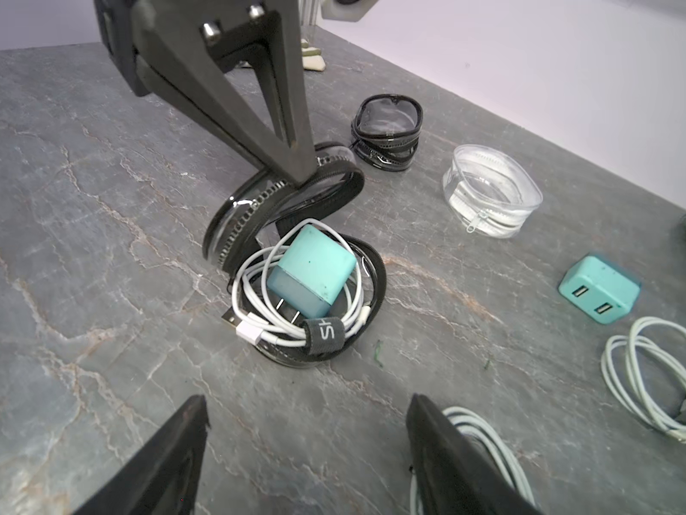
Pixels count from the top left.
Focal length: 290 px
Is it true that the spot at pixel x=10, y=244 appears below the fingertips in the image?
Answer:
No.
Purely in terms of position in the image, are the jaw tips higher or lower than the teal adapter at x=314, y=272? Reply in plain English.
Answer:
The jaw tips are lower in the image.
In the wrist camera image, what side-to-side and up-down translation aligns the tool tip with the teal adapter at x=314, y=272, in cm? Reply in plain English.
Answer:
0.4 cm to the right and 1.2 cm up, roughly.
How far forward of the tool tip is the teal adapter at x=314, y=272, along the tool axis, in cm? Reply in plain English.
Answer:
Close to 6.6 cm.
